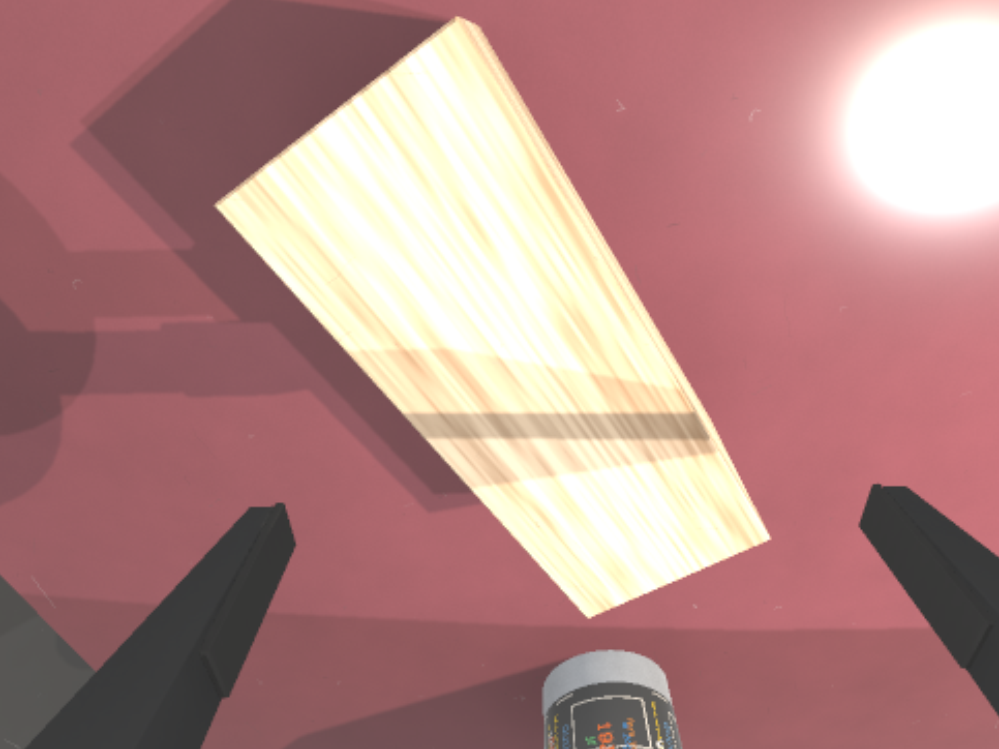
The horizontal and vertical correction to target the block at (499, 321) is 0.01 m left and 0.03 m up.
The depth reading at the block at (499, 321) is 0.12 m.
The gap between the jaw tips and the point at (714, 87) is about 0.11 m.
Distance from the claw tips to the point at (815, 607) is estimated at 0.19 m.
